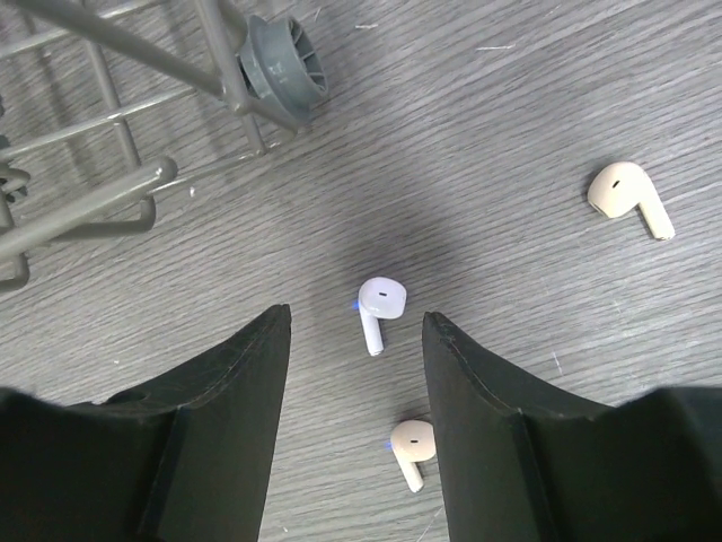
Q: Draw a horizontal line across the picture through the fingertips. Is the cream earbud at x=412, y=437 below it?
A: yes
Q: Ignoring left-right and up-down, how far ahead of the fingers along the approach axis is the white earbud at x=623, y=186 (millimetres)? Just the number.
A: 26
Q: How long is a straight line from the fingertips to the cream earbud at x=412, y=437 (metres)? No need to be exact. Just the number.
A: 0.05
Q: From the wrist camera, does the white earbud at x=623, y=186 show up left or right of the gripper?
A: right
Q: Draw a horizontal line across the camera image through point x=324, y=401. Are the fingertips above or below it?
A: above
